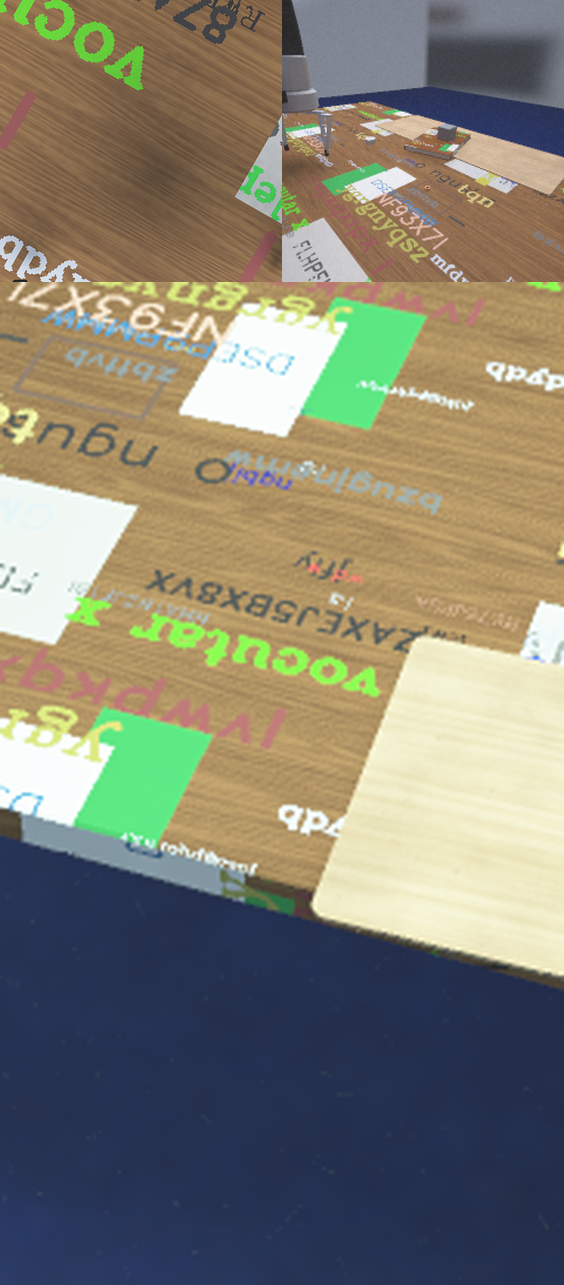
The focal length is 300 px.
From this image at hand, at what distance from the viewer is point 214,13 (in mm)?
141

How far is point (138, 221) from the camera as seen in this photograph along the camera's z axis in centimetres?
14.0

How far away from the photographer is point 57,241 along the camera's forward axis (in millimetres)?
140

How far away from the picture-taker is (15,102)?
14.1 centimetres

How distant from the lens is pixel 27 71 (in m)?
0.14

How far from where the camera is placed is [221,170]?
0.14 meters

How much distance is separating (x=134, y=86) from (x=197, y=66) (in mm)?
31

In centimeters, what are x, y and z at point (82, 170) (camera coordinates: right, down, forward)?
(-2.8, 1.4, 14.0)

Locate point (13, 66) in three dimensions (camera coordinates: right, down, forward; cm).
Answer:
(-6.2, -3.6, 14.1)

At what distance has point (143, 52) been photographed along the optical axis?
141 millimetres

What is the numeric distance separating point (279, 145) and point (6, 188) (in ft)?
0.43

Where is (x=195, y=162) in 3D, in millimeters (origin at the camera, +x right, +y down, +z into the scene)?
(26, 10, 140)

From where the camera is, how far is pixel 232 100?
5.52 inches

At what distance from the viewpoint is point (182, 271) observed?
139mm
